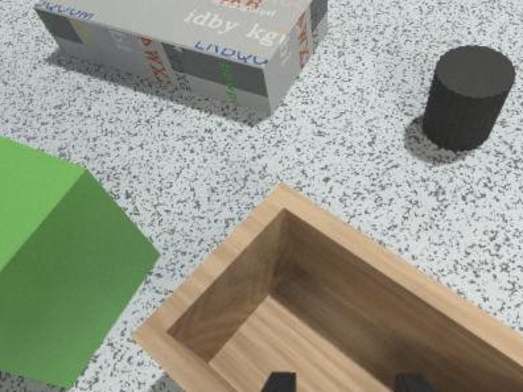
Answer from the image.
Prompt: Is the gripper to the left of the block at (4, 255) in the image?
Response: no

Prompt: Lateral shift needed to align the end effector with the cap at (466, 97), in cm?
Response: right by 4.8 cm

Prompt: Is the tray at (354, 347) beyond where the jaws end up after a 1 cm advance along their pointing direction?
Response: yes

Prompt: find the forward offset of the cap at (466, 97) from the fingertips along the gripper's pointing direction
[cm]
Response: 7.1 cm

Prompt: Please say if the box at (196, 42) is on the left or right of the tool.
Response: left

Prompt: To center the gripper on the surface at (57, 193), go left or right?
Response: left

